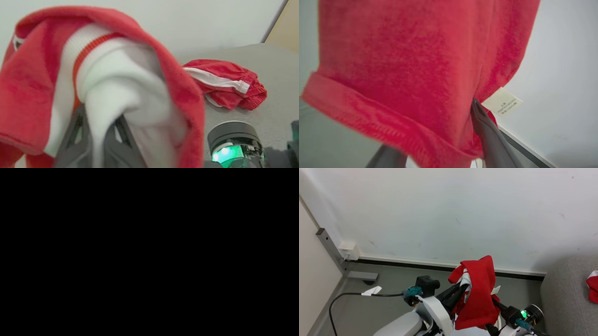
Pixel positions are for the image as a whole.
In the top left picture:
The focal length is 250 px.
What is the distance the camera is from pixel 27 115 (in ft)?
0.285

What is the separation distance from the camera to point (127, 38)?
0.302ft

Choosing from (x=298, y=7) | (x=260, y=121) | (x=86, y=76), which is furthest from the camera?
(x=298, y=7)

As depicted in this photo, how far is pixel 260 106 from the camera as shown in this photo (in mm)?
651

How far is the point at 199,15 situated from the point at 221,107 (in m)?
0.565

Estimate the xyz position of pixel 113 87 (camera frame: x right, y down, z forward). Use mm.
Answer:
(-13, 1, 92)

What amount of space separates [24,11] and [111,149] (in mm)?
534

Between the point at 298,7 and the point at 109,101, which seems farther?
the point at 298,7

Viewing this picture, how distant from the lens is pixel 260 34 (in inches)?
68.20

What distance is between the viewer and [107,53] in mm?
90

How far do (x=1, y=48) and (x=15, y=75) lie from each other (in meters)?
0.504

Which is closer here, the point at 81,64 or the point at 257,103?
the point at 81,64

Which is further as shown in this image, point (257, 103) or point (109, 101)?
point (257, 103)

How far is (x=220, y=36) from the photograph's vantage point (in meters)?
1.310

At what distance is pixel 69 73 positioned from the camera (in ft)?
0.315

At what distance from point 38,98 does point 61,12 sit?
35 millimetres

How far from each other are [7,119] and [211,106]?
0.553 m

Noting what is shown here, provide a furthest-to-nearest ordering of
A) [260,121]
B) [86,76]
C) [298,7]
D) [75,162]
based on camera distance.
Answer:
1. [298,7]
2. [260,121]
3. [86,76]
4. [75,162]

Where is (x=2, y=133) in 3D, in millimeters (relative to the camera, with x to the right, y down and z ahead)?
(-52, 18, 78)

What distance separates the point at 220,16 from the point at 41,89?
1.198m

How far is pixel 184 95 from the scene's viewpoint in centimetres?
9.2

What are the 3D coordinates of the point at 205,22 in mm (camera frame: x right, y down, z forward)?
(232, -261, 1132)

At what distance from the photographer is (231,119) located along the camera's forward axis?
1.890 ft
